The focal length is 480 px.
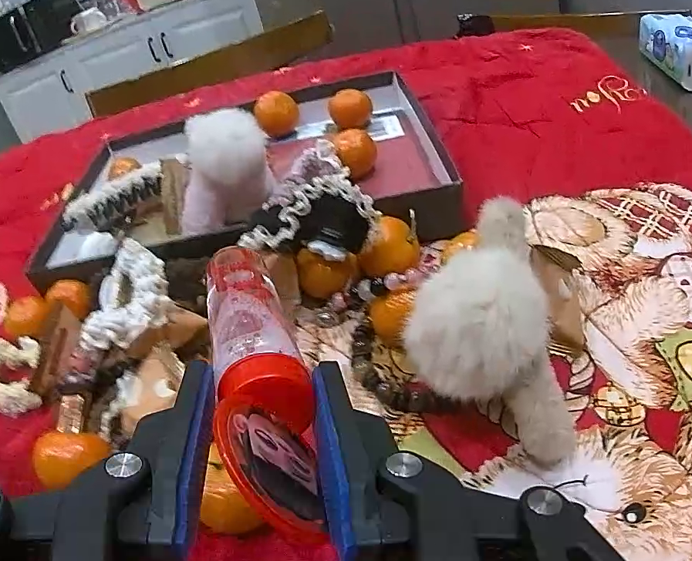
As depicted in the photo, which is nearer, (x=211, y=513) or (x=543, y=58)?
(x=211, y=513)

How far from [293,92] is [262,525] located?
0.384 meters

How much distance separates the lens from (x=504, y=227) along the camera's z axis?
0.665 ft

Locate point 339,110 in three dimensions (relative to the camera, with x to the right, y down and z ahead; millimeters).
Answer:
(-3, -149, 401)

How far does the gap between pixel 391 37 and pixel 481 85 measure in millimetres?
939

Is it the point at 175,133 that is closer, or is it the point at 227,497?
the point at 227,497

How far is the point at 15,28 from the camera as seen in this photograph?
1409 mm

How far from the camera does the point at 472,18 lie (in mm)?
644

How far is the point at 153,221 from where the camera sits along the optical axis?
37.2 cm

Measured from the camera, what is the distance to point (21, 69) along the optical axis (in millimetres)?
1565

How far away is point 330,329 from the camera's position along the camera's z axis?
26.5 centimetres

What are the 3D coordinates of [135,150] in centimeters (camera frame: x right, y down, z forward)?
(-22.0, -13.8, 45.3)

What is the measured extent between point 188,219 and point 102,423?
0.504 feet

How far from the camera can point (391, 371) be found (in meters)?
0.236

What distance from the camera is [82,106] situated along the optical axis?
5.669 feet

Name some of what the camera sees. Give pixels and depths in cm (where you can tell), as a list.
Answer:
- tissue pack (687, 55)
- red cap (268, 387): 10.8 cm
- fluffy beige toy (483, 332): 16.6 cm
- fluffy white toy (224, 162): 30.0 cm

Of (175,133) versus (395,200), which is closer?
(395,200)

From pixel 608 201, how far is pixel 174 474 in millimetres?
320
